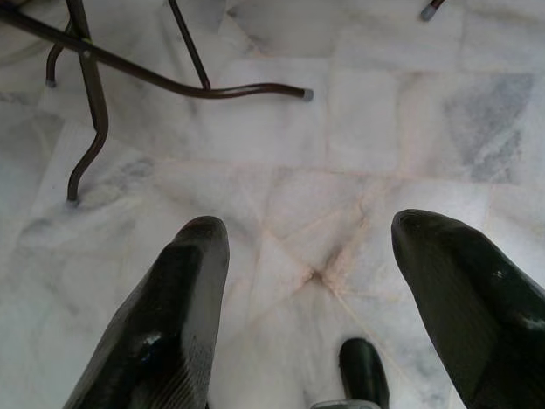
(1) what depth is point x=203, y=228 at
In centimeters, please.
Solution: 8.5 cm.
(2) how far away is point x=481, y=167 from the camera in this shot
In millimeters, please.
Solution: I'd estimate 678 mm.
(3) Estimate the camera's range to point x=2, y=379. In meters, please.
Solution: Estimated at 0.801 m.
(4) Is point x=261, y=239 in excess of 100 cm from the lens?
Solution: no
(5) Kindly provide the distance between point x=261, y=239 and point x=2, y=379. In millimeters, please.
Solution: My estimate is 672 mm.
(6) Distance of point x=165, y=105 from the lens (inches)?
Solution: 35.4 in, roughly.
